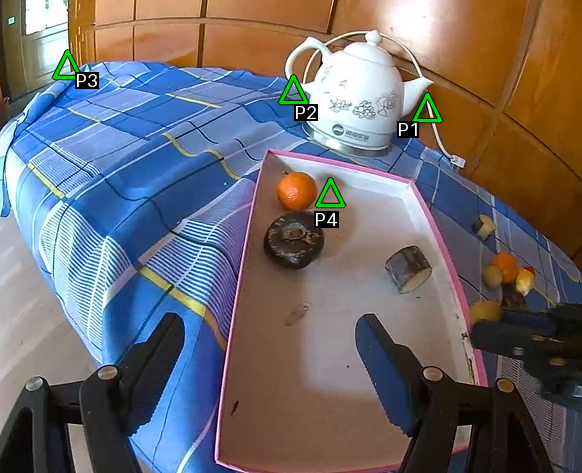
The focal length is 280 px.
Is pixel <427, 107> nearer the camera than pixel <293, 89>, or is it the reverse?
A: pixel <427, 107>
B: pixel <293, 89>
A
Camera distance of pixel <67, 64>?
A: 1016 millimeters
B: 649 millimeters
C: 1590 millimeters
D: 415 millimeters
C
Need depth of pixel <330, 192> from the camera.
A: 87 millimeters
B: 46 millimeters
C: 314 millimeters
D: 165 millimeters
C
